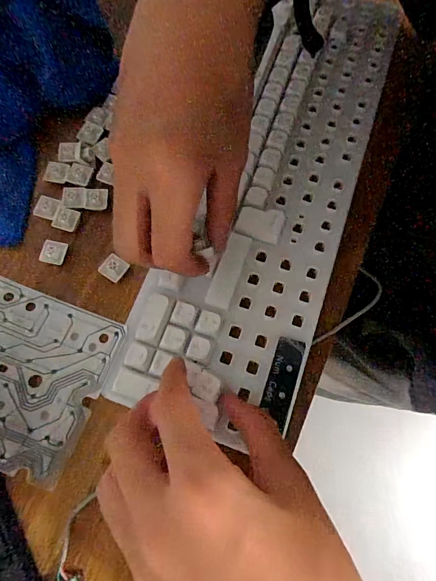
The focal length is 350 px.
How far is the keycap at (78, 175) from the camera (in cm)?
27.9
